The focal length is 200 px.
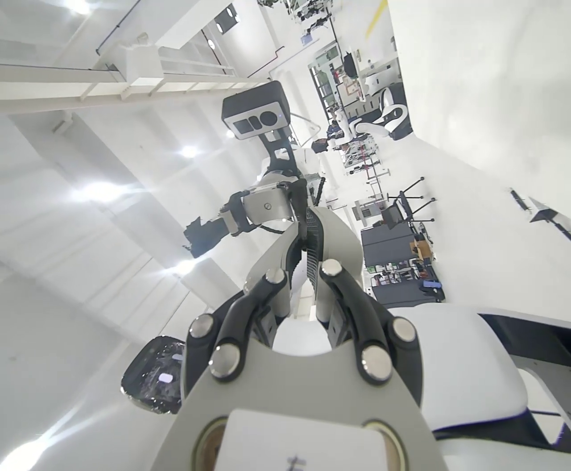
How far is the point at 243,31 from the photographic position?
556.1 centimetres

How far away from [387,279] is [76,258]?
5984 millimetres

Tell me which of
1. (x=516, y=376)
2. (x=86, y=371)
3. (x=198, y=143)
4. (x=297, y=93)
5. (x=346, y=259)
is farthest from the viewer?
(x=297, y=93)

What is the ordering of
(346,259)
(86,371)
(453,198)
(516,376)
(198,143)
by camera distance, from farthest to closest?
(198,143)
(86,371)
(453,198)
(516,376)
(346,259)

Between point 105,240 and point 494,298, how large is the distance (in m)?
6.090

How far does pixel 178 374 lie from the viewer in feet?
1.765

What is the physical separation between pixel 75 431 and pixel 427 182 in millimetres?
6763

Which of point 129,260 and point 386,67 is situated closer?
point 386,67

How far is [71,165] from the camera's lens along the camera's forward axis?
376.7 cm

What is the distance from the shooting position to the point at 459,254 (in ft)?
8.723

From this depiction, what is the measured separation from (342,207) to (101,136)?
5992 mm

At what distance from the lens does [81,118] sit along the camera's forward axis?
3.793 meters

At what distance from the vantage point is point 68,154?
3771 mm

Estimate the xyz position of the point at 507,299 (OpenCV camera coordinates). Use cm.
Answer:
(186.7, 72.2, 181.4)

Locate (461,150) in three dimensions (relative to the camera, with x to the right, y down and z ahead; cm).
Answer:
(28.2, -12.4, 35.4)

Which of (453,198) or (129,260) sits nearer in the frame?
(453,198)

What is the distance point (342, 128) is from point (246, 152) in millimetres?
4714

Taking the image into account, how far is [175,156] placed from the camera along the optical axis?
16.195 feet

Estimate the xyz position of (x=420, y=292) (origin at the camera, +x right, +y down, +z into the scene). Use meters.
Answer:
(2.484, 1.524, 4.168)

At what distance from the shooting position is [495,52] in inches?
8.41

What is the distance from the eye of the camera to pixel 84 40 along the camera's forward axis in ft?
12.141

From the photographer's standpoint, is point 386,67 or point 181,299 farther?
point 181,299

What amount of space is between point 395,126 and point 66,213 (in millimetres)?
5497
